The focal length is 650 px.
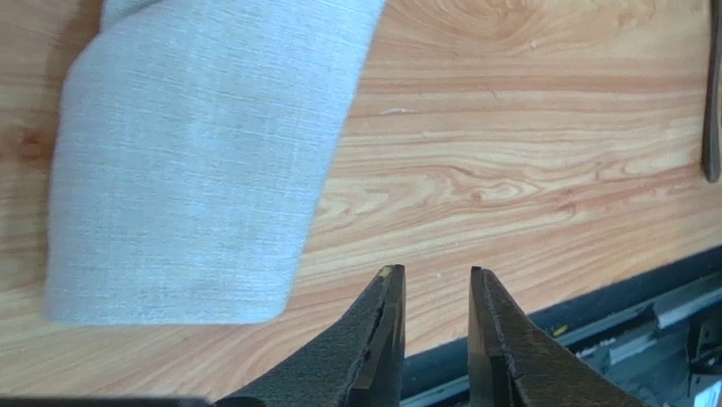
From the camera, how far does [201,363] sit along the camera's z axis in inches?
9.96

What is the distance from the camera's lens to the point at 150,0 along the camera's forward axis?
7.69 inches

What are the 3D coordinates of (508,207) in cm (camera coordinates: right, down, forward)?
(7.5, 0.2, 32.4)

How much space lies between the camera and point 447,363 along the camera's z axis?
0.333 m

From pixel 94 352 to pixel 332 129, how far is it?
0.109 m

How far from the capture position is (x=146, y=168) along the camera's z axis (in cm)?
20.3

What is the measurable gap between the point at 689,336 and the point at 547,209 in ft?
0.717

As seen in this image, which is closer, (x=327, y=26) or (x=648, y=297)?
(x=327, y=26)

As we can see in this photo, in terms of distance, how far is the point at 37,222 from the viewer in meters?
0.209

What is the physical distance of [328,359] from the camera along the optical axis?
9.1 cm

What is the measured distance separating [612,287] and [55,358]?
0.313 m

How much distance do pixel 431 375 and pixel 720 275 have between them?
0.292m

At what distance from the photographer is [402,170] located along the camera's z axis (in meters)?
0.280

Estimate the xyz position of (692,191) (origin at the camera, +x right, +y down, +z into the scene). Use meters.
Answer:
(0.226, -0.008, 0.421)

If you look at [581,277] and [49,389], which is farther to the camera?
[581,277]

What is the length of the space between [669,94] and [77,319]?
33.5 centimetres

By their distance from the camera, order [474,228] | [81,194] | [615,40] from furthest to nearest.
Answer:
[615,40] > [474,228] > [81,194]

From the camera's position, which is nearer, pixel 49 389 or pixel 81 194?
pixel 81 194

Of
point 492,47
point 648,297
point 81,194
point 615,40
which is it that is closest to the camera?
point 81,194

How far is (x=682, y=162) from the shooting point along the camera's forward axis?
15.93 inches

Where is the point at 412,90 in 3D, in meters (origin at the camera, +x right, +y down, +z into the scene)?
(0.022, -0.047, 0.272)

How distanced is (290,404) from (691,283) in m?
0.466

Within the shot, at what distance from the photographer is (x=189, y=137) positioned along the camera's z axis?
206 mm
